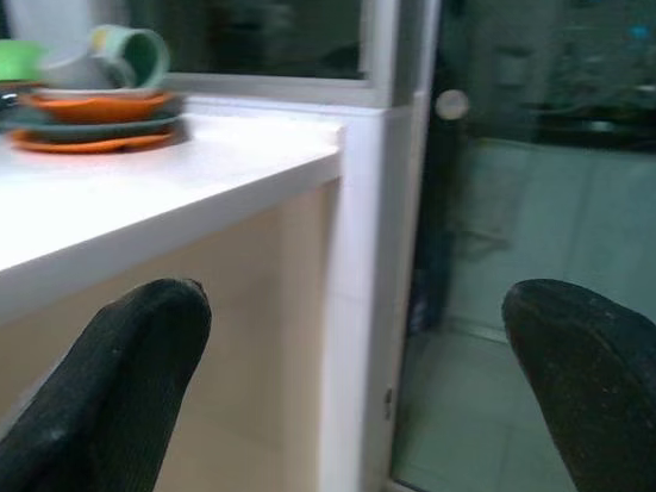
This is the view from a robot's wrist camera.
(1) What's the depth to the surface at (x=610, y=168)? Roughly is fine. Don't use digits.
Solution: Eight hundred thirty-eight millimetres.
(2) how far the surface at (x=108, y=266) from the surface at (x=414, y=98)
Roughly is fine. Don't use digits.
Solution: Five hundred ninety-six millimetres.
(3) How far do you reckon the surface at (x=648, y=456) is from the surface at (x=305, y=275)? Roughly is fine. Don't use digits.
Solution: Six hundred sixty-two millimetres.
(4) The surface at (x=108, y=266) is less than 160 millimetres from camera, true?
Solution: No.
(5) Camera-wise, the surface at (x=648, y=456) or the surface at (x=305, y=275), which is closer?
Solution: The surface at (x=648, y=456).
